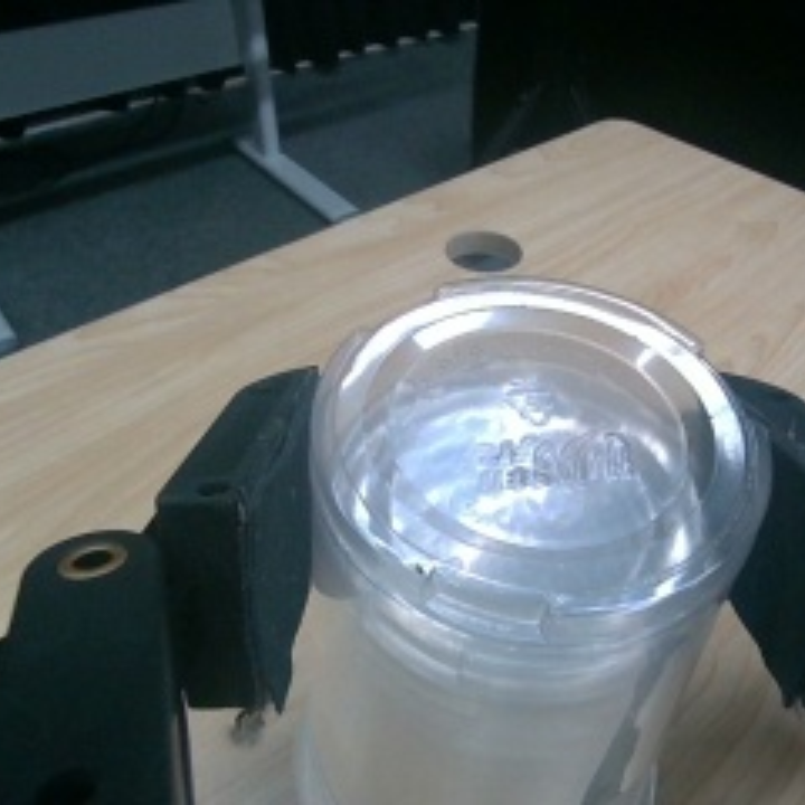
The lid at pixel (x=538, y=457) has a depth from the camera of 9.0 centimetres.
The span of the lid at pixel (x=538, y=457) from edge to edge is 5.4 centimetres.
